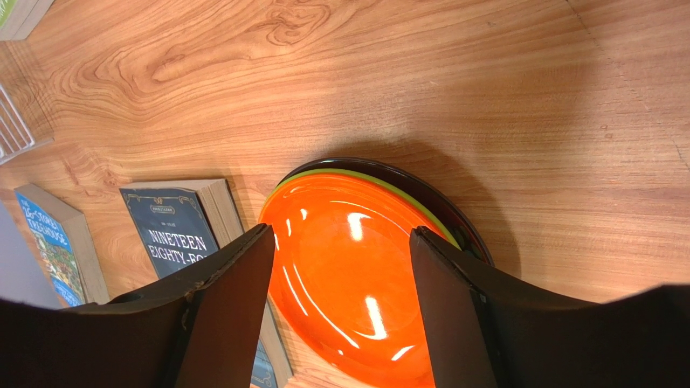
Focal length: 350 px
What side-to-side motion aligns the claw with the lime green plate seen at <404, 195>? 0.032 m right
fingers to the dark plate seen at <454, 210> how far roughly 0.060 m
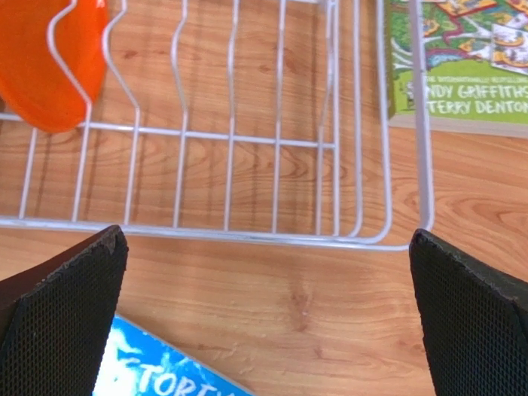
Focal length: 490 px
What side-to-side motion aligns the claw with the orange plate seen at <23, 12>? 0.123 m left
